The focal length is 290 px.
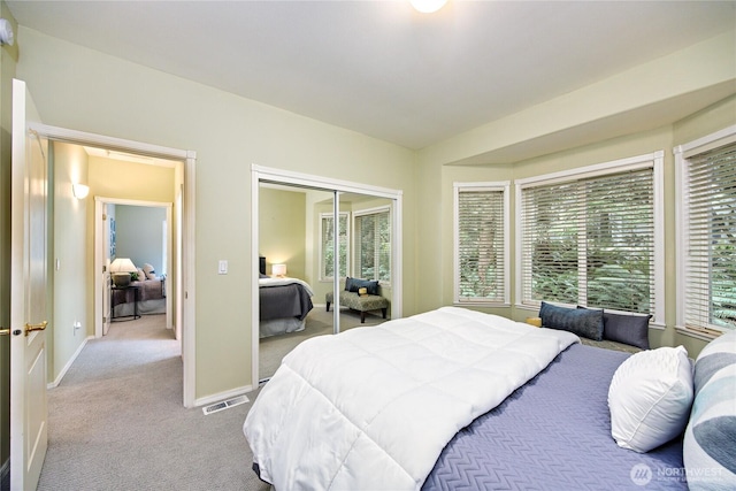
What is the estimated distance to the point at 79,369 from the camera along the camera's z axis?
3223 mm

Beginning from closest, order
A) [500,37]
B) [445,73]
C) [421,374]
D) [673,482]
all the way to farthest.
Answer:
[673,482] < [421,374] < [500,37] < [445,73]

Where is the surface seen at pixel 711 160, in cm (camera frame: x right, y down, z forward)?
(270, -67, 231)

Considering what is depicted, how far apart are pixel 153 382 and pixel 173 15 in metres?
3.14

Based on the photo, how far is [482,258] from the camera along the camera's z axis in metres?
3.86

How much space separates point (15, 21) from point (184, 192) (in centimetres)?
134

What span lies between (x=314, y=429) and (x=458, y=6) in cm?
234

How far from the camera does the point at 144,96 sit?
7.55 ft

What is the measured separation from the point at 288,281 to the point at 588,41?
3313mm

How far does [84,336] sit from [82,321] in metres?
0.26

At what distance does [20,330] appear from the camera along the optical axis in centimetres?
130

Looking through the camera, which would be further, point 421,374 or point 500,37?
point 500,37

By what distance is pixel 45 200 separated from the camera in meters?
1.88

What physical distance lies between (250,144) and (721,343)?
330 centimetres

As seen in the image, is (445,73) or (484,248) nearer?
(445,73)

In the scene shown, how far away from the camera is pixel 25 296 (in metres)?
1.38

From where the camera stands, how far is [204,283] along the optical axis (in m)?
2.54

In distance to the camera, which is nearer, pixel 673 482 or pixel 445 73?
pixel 673 482

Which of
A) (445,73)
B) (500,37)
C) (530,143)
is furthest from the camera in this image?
(530,143)

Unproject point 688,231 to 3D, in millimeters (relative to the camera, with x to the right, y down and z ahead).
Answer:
(2701, -116, 2480)

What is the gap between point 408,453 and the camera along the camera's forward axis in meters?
0.92

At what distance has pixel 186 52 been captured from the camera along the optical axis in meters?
2.13

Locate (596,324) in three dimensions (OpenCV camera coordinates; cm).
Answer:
(211, 73, 272)
